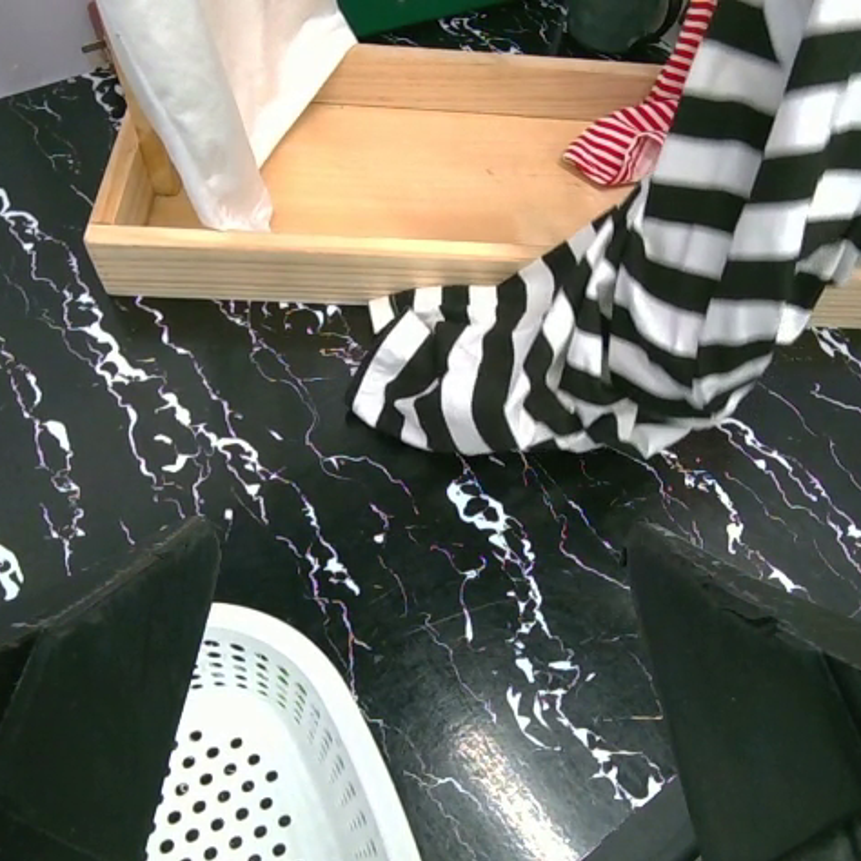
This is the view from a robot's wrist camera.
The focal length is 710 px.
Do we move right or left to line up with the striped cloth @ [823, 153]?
Right
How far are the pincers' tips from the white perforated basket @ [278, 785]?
25.5 cm
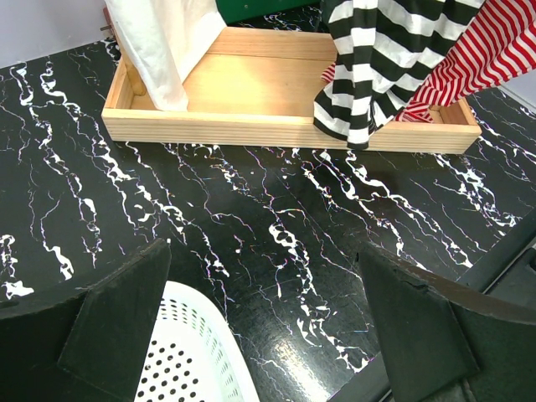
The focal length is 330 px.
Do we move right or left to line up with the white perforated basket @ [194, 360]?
Left
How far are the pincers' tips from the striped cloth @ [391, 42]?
30.9 cm
